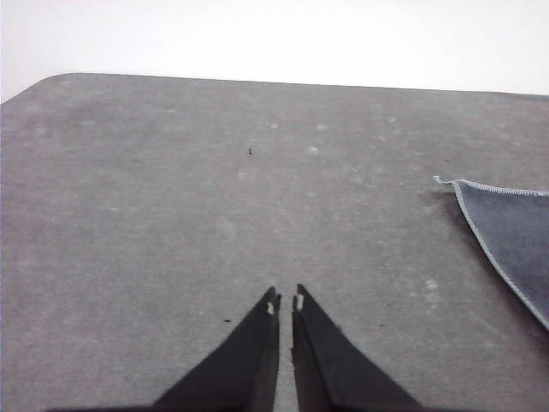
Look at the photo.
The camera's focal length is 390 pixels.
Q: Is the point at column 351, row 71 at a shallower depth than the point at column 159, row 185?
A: no
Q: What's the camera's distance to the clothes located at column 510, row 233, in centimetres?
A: 35.5 cm
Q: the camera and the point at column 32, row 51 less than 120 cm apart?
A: yes
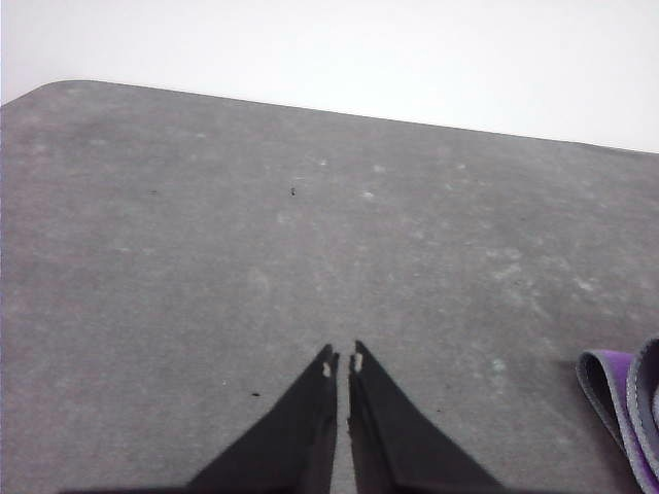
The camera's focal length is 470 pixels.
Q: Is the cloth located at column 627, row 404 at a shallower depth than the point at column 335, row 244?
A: yes
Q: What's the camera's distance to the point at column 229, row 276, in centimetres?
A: 33.8 cm
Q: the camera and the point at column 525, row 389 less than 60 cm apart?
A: yes
